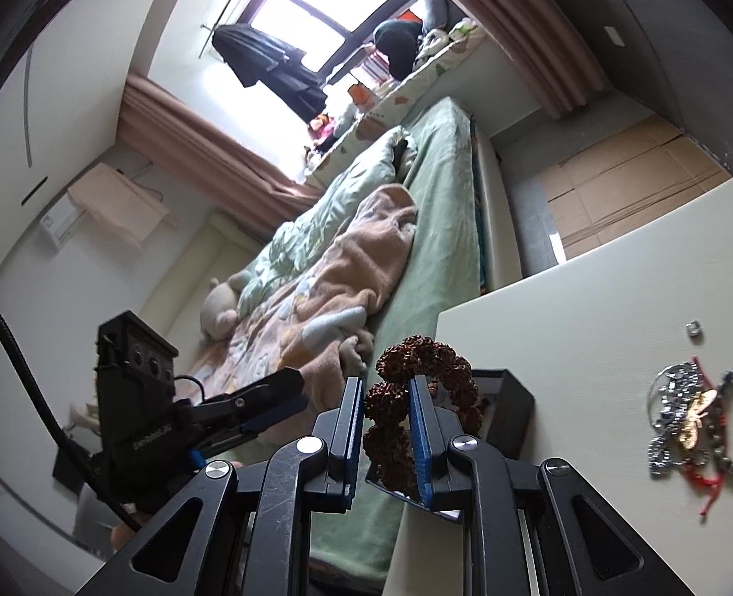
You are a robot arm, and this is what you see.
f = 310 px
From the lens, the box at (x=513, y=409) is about 0.2 metres away.
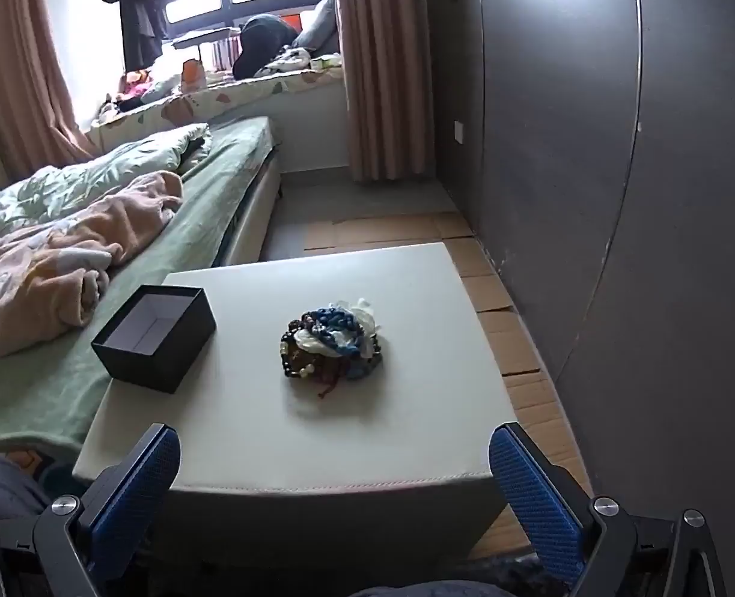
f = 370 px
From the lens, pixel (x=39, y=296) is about 0.4 metres away.
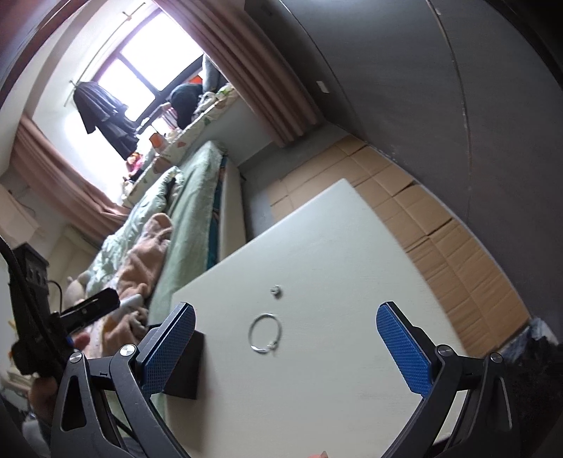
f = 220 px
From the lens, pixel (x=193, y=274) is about 0.6 metres away.
